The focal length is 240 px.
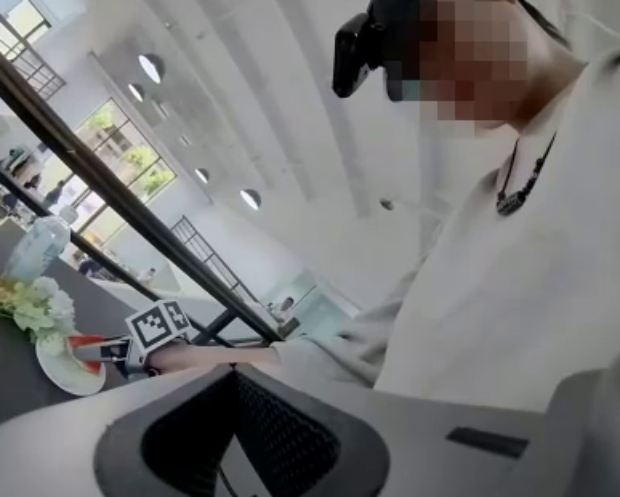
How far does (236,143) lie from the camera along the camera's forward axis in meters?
5.54

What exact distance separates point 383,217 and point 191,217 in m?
6.06

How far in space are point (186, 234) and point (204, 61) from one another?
498.1cm

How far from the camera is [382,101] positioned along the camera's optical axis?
2.78m

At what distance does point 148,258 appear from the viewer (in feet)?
22.77

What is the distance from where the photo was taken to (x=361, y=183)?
431.8cm

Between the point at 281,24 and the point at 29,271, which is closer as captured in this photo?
the point at 29,271

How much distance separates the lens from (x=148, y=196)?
6.56 metres

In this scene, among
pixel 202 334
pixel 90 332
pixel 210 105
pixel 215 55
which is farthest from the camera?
pixel 210 105

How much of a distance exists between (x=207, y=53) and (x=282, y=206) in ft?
13.08

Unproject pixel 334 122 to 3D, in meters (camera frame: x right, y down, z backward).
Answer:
(0.425, -1.842, -3.460)

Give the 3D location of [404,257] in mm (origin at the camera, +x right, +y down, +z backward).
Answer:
(1799, 166, -4741)

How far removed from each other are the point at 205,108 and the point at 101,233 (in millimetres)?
5123

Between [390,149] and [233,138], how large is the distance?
386.6 centimetres

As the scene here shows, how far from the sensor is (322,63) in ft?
9.24

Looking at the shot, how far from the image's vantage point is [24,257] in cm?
19.9

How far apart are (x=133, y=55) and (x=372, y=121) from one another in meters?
6.03

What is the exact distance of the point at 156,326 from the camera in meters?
0.30

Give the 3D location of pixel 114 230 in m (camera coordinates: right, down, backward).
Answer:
(-6.135, -0.597, -6.070)

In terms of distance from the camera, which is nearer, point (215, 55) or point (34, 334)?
point (34, 334)

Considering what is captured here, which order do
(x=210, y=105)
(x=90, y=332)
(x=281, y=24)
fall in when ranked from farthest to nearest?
1. (x=210, y=105)
2. (x=281, y=24)
3. (x=90, y=332)

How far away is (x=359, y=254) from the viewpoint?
5105 mm

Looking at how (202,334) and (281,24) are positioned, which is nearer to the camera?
(202,334)
